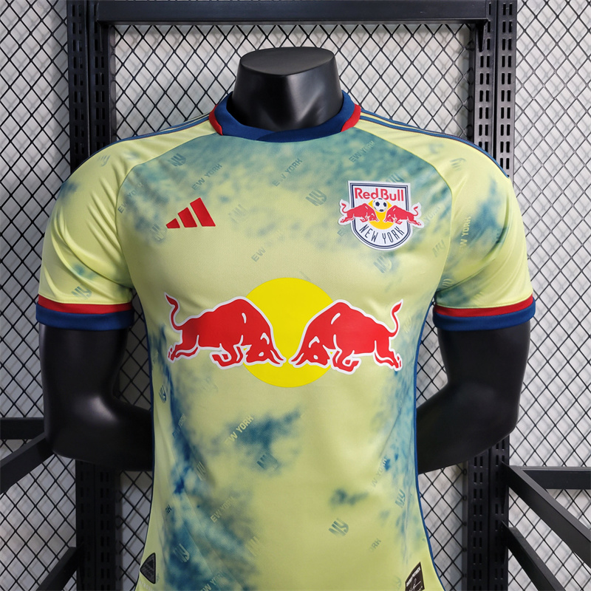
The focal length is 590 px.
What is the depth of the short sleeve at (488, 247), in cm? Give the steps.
Endpoints: (494, 165), (517, 325)
Actual size ≈ 18.6 cm
Size in the image = √((517 − 494)² + (325 − 165)²) = 162 px
Depth = focal length × actual size / size in the image = 590 × 18.6 / 162 = 67.7 cm
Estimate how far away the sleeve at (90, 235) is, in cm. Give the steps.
Endpoints: (107, 147), (107, 329)
Actual size ≈ 21.6 cm
Size in the image = 329 − 147 = 182 px
Depth = focal length × actual size / size in the image = 590 × 21.6 / 182 = 70.0 cm
